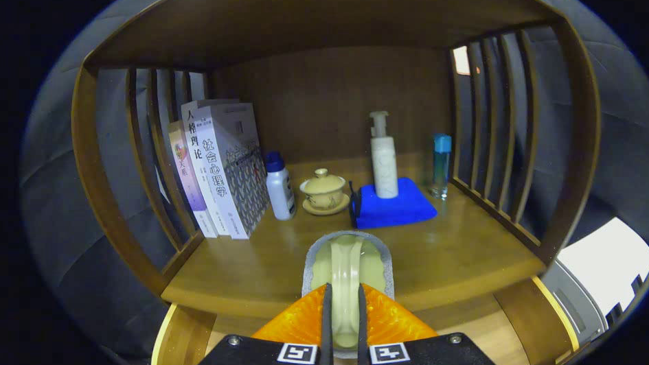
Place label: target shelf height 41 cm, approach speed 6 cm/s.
Need the farther of the point at (158, 200) and the saucer @ (327, 212) from the camera.
the saucer @ (327, 212)
Which one is more in the foreground, the spot @ (221, 169) or the slim blue-capped bottle @ (441, 165)?
the spot @ (221, 169)
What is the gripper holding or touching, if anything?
A pale green object with a grey edge
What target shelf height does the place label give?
The label gives a target shelf height of 41 cm.
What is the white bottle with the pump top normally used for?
It is normally used to dispense a liquid or foam, such as soap or lotion, by pressing the top.
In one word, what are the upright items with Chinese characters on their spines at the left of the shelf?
Books
i need the depth for the pump bottle @ (384, 156)
Give it in cm.
38.8 cm
Calculate the distance from the saucer @ (327, 212) to the slim blue-capped bottle @ (441, 165). Give it in cm.
23.5 cm
